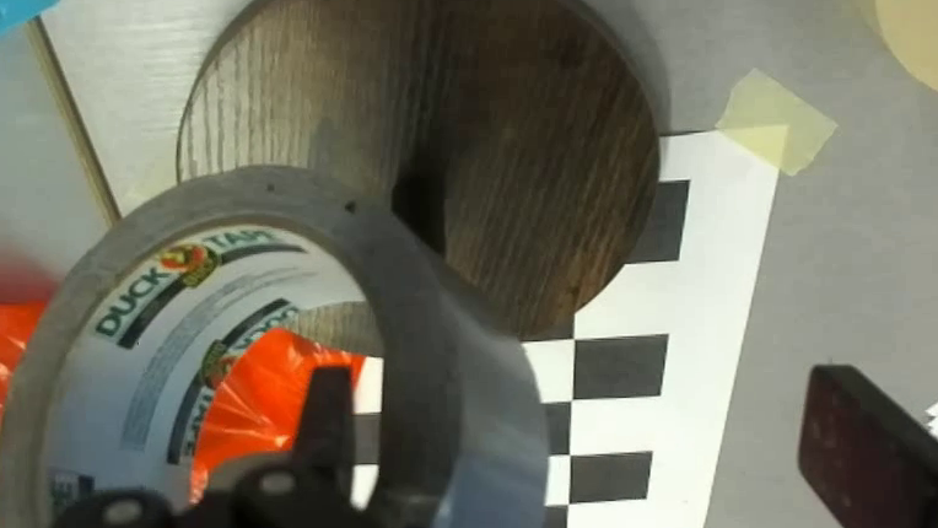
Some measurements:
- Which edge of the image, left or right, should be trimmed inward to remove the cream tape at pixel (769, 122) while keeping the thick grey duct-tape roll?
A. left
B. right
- B
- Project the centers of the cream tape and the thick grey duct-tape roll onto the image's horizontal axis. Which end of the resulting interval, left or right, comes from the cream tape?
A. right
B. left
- A
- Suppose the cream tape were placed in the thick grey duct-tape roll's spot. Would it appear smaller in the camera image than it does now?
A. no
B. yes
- A
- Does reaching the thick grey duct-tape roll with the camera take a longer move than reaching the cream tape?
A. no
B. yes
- A
